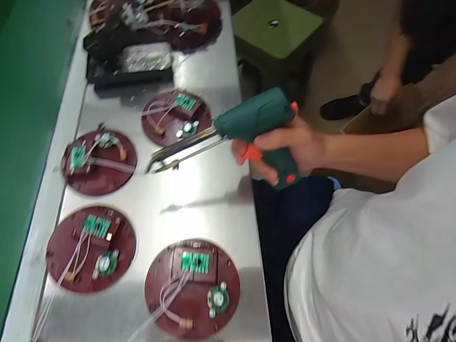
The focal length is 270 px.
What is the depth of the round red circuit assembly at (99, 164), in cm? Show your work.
Endpoints: (61, 160), (137, 160)
True span ≈ 12.4 cm
Span in pixels = 137 - 61 = 76 px
Distance from the camera = focal length * true span / span in pixels = 270 * 12.4 / 76 = 44.1 cm
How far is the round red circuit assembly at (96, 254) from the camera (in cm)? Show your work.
Endpoints: (46, 249), (136, 249)
True span ≈ 12.4 cm
Span in pixels = 136 - 46 = 90 px
Distance from the camera = focal length * true span / span in pixels = 270 * 12.4 / 90 = 37.2 cm
